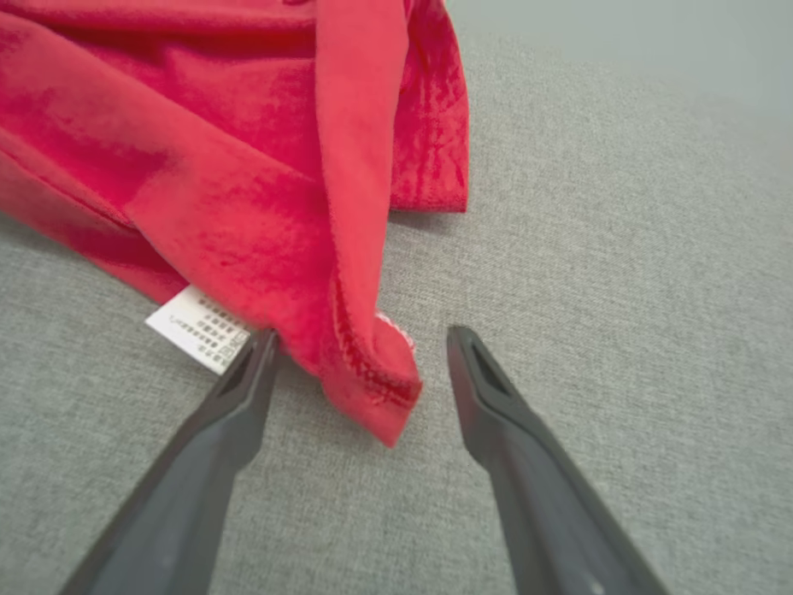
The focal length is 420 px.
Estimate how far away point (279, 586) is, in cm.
10.2
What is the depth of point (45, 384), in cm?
11.6
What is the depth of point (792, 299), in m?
0.178
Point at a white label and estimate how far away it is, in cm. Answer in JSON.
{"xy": [200, 329], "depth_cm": 10.6}
